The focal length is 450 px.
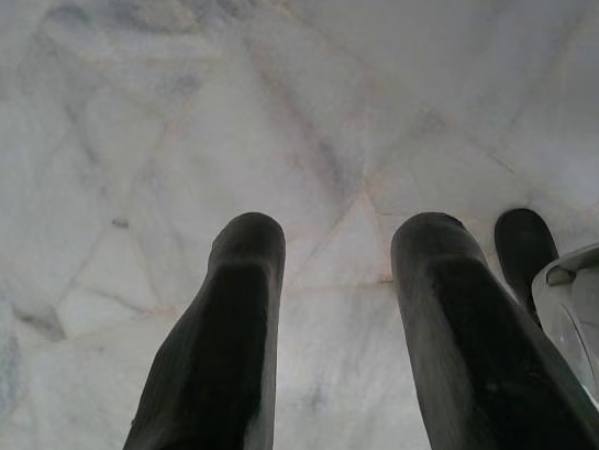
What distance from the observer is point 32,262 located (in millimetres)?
779

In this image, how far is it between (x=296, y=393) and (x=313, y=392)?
27 mm

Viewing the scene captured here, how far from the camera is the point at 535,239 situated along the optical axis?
559 millimetres

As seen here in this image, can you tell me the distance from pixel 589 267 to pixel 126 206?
63.3cm

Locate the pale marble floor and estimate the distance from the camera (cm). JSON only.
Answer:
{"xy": [173, 119], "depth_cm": 69.6}

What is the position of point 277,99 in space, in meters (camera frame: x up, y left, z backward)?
(0.182, 0.032, -0.653)

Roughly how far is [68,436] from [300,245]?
525 mm

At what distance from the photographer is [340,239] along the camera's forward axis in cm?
64.5

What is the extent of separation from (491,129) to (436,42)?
13.7cm

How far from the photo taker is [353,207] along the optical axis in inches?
25.08

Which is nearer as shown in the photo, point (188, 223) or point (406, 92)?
point (406, 92)

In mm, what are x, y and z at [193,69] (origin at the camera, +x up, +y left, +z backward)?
(234, 159, -681)

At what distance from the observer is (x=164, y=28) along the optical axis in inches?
27.18

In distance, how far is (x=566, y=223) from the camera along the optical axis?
574mm

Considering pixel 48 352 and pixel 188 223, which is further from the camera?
pixel 48 352

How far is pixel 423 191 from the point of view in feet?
2.010

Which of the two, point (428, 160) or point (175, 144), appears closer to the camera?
point (428, 160)

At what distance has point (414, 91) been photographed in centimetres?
60.6
